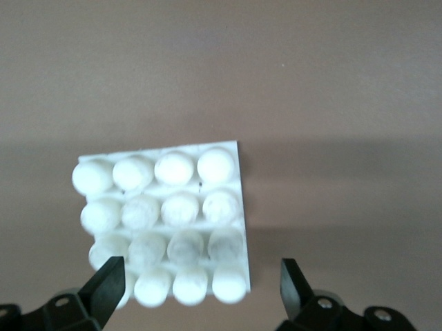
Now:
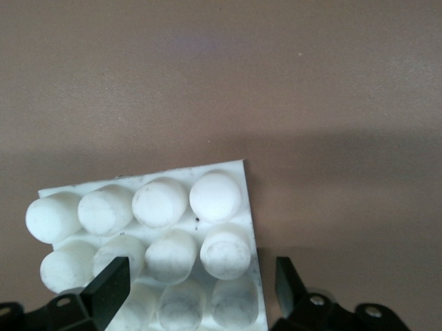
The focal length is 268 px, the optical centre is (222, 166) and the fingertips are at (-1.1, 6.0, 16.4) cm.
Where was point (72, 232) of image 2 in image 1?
[107, 188]
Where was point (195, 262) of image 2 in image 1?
[198, 214]
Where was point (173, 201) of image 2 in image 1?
[185, 167]
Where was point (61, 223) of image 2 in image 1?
[100, 180]
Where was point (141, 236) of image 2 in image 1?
[157, 196]
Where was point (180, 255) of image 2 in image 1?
[188, 208]
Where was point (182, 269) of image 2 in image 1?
[189, 218]
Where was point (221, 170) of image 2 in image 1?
[220, 147]
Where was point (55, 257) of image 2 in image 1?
[93, 206]
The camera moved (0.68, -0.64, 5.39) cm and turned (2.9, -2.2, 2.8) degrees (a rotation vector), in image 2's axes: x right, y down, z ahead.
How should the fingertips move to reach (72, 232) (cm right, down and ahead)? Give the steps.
In image 1: (107, 188)
Lens distortion: small
With the camera's turn undone = (107, 188) rotated by (-2.9, 2.2, -2.8) degrees = (120, 207)
Shift in x = 120 − 72 = 48 px
Pixels from centre = 120 − 222 = -102 px
Depth = (focal length × move right − pixels from centre × move ahead) / shift = (268 × 0.68 − (-102) × 5.39) / 48 = (182.24 − (-549.78)) / 48 = 732.02 / 48 = 15.3 cm
Right of the camera = (x − centre x) × depth / focal length = (72 − 222) × 15.3 / 268 = -8.6 cm
Down from the camera = (y − centre y) × depth / focal length = (232 − 166) × 15.3 / 268 = 3.8 cm
Offset = (right, down, depth) − fingertips = (-8.6, 3.8, 15.3) − (-1.1, 6.0, 16.4) = (-7.5, -2.2, -1.1) cm
Between the fingers? no
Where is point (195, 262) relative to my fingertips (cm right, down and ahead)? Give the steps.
In image 1: (198, 214)
Lens distortion: small
With the camera's turn undone = (198, 214) rotated by (-2.9, 2.2, -2.8) degrees = (211, 229)
Shift in y = 229 − 262 = -33 px
Pixels from centre = 229 − 166 = 63 px
Depth = (focal length × move down − pixels from centre × move ahead) / shift = (268 × (-0.64) − 63 × 5.39) / (-33) = (-171.52 − 339.57) / (-33) = -511.09 / (-33) = 15.5 cm
Right of the camera = (x − centre x) × depth / focal length = (195 − 222) × 15.5 / 268 = -1.6 cm
Down from the camera = (y − centre y) × depth / focal length = (262 − 166) × 15.5 / 268 = 5.6 cm
Offset = (right, down, depth) − fingertips = (-1.6, 5.6, 15.5) − (-1.1, 6.0, 16.4) = (-0.5, -0.4, -0.9) cm
Between the fingers? yes
